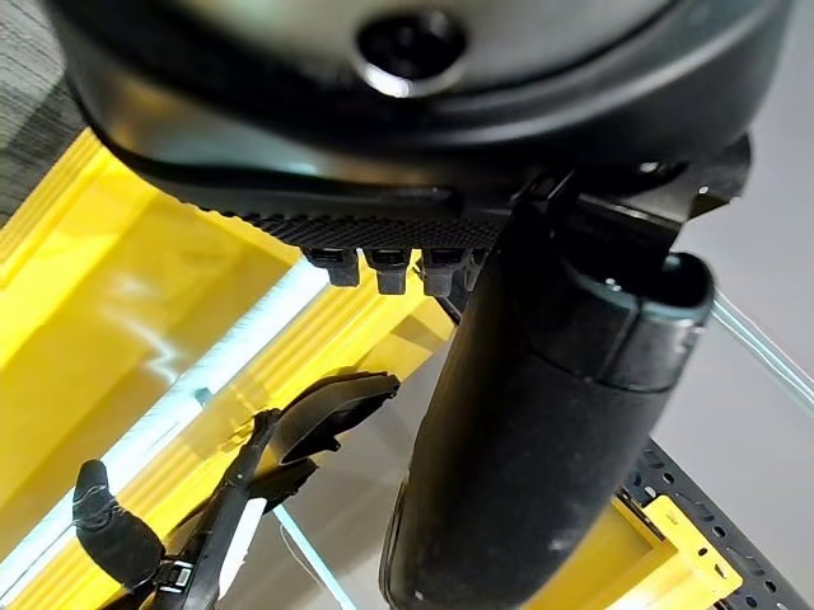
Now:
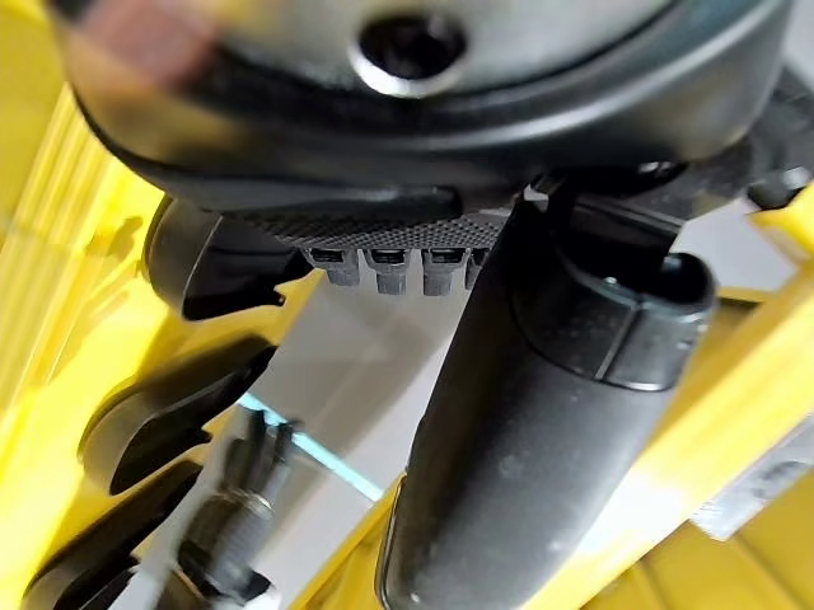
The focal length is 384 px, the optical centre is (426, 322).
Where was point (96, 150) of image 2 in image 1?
[277, 370]
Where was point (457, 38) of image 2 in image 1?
on the gripper
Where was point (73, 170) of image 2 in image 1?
[260, 375]
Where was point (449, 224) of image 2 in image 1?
on the gripper
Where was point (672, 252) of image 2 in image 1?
on the gripper
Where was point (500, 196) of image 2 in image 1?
on the gripper
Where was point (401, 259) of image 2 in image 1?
on the gripper
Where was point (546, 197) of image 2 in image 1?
on the gripper
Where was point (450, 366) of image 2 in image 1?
on the gripper
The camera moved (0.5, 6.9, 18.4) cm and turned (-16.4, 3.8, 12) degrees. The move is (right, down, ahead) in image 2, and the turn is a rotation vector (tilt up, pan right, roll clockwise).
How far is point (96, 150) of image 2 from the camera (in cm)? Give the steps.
In image 1: (277, 370)
Lens distortion: small
Without the rotation = (277, 370) rotated by (16.4, -3.8, -12) degrees = (250, 293)
Parallax in x = 250 - 96 = 154 px
Pixels from centre = 250 - 426 = -176 px
Depth = (focal length · move right - pixels from centre · move ahead) / parallax = (384 · 0.5 - (-176) · 18.4) / 154 = (192 - (-3238.4)) / 154 = 3430.4 / 154 = 22.3 cm
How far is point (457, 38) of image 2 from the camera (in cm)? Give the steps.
In image 1: it moves with the camera, so can't triangulate
Estimated depth ≈ 4.0 cm
